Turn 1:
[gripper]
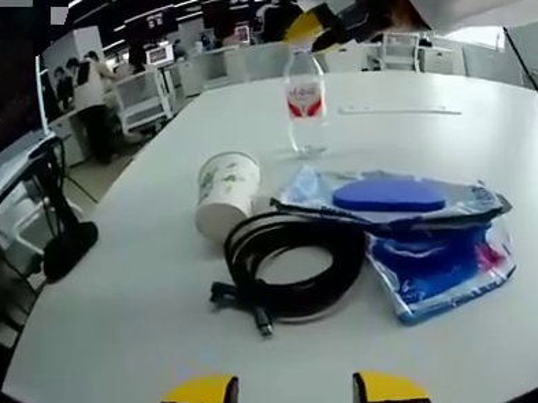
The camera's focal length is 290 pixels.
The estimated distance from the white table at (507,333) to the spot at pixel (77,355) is 366 mm.
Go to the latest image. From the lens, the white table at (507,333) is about 144 mm away.
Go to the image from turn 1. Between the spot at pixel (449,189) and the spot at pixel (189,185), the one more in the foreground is the spot at pixel (449,189).
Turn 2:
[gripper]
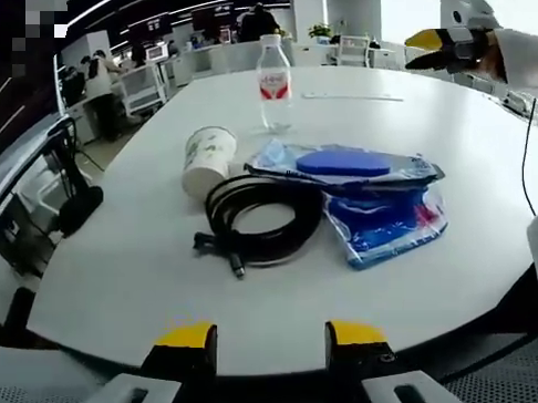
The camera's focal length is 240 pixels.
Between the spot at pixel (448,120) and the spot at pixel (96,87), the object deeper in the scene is the spot at pixel (96,87).
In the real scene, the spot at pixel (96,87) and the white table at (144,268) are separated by 3343 mm, point to point.
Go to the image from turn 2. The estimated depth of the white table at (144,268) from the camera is 209 mm.
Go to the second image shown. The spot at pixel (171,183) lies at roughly 320 mm from the camera.
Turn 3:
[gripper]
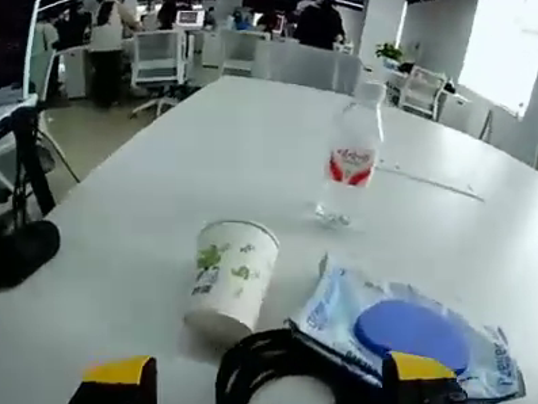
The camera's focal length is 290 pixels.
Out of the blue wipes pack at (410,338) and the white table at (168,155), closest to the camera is the blue wipes pack.
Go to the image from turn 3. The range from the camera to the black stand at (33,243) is 228 mm.
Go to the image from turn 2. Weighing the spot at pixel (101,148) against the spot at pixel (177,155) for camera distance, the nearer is the spot at pixel (177,155).
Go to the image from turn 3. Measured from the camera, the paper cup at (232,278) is 191 mm away.
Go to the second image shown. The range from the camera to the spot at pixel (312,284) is 183 mm.
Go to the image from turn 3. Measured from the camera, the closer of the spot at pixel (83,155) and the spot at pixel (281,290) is the spot at pixel (281,290).
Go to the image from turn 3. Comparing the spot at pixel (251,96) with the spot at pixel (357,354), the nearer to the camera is the spot at pixel (357,354).
